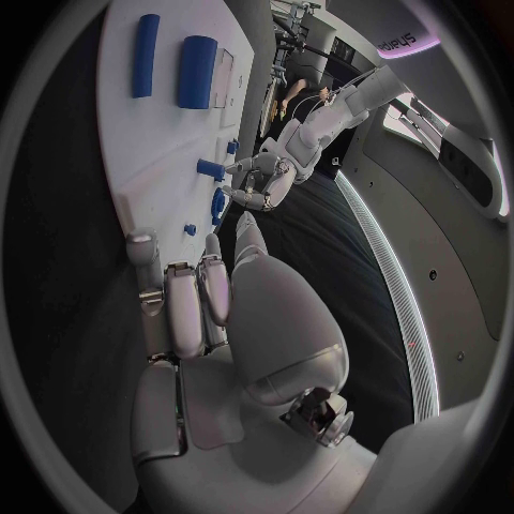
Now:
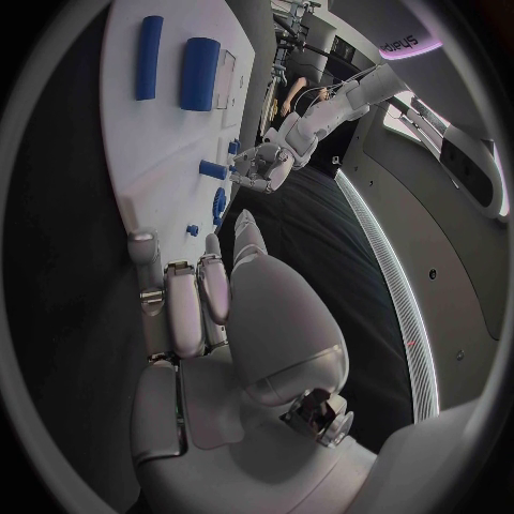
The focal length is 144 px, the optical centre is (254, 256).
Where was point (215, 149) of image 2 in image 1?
[214, 148]
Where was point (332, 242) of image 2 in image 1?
[332, 243]
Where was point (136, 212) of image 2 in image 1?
[132, 210]
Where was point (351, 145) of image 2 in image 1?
[351, 146]
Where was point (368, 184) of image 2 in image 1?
[368, 185]
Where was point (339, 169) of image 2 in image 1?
[339, 170]
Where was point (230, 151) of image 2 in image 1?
[229, 151]
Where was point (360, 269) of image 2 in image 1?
[360, 270]
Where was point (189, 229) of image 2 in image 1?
[186, 228]
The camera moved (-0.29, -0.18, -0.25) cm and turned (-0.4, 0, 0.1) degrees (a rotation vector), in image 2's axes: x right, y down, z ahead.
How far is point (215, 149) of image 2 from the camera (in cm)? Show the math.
Same point in image 1: (214, 148)
Lens distortion: too large to triangulate
Depth: about 23.5 cm
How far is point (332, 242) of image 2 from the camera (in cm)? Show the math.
Same point in image 1: (332, 243)
Lens distortion: too large to triangulate
Depth: about 128.5 cm
